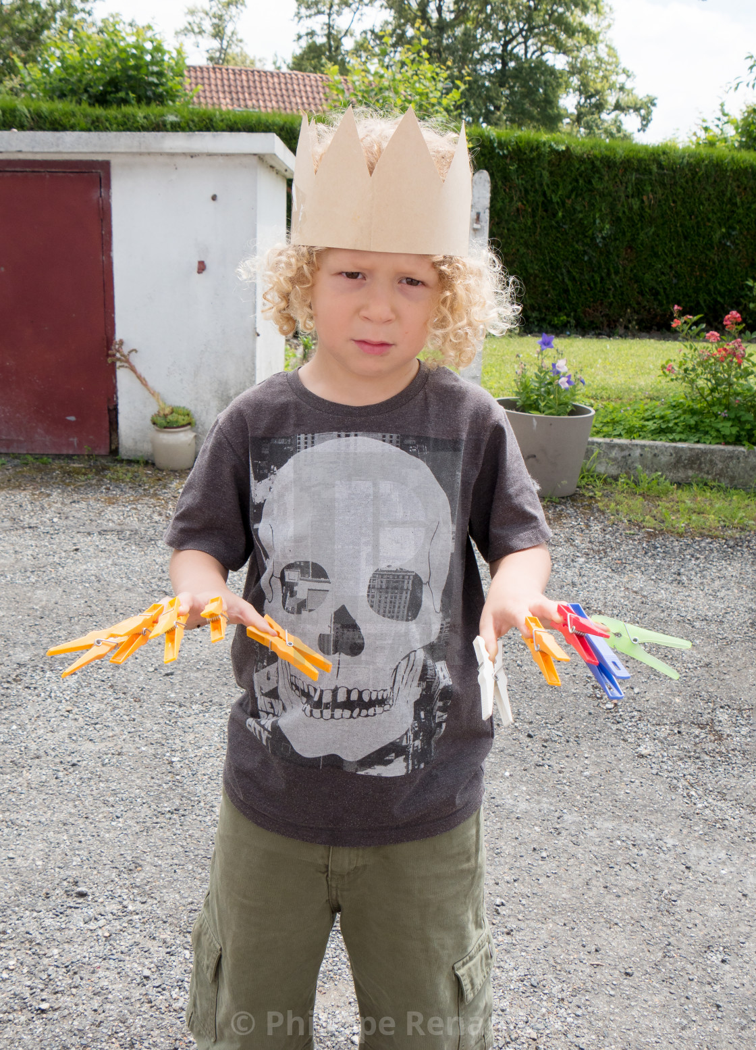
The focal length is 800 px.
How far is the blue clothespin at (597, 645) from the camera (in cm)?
93.7
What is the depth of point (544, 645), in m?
0.947
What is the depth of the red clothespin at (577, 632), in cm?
95.3
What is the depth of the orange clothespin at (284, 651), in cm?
102.6
